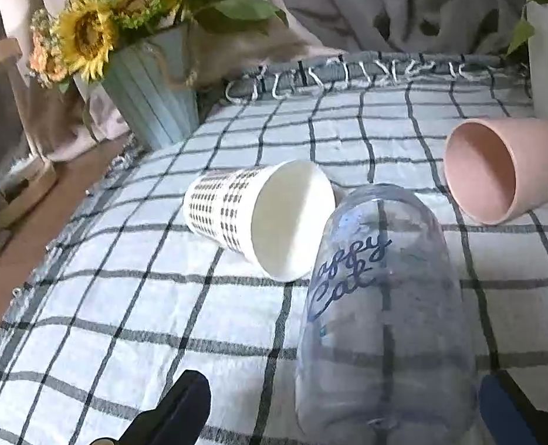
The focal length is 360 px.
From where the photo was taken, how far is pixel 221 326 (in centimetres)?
21.1

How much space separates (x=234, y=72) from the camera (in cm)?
56.5

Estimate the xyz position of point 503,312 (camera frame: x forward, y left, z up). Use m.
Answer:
(0.163, -0.124, -0.047)

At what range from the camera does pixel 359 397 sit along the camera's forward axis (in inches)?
3.78

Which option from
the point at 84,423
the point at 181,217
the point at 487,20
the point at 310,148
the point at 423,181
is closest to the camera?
the point at 84,423

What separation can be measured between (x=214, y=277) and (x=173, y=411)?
16.5 centimetres

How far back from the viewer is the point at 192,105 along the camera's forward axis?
19.92 inches

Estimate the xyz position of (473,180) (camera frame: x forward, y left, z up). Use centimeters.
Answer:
(23.5, -14.4, 3.5)

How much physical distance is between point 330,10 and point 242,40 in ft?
0.477

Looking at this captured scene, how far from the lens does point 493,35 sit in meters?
0.428

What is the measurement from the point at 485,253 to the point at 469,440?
0.410ft

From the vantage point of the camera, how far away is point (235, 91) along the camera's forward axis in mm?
565

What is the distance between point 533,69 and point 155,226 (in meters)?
0.451

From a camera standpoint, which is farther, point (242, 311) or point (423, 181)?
point (423, 181)

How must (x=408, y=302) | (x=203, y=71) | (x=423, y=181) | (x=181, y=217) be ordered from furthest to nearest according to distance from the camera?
(x=203, y=71) > (x=181, y=217) > (x=423, y=181) > (x=408, y=302)

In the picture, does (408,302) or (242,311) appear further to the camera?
(242,311)

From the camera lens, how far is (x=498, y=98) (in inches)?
16.07

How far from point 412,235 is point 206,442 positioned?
0.138 m

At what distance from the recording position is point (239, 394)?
6.69 inches

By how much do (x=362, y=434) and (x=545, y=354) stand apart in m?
0.111

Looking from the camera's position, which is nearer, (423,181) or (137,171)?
(423,181)

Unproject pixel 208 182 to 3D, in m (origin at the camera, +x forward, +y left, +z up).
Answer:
(0.248, 0.046, 0.028)

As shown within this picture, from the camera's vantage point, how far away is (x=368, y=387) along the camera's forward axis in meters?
0.097
